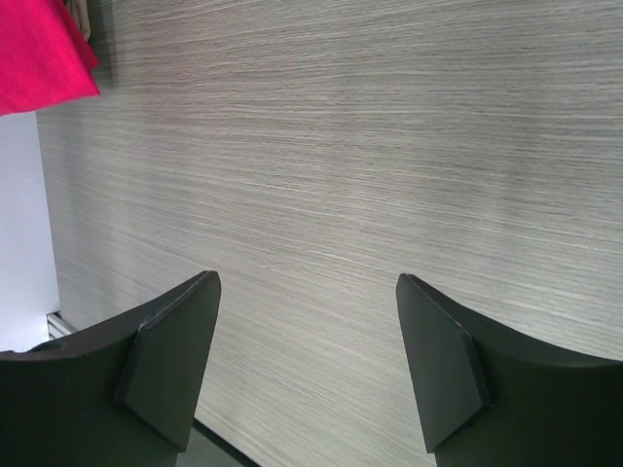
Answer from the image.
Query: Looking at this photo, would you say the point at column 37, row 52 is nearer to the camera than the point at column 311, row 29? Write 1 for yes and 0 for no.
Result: 0
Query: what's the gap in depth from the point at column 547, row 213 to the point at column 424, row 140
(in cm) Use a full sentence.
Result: From the viewpoint, the point at column 424, row 140 is farther than the point at column 547, row 213 by approximately 3.5 cm.
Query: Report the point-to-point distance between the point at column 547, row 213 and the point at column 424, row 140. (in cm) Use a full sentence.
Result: The Euclidean distance from the point at column 547, row 213 to the point at column 424, row 140 measures 9.0 cm.
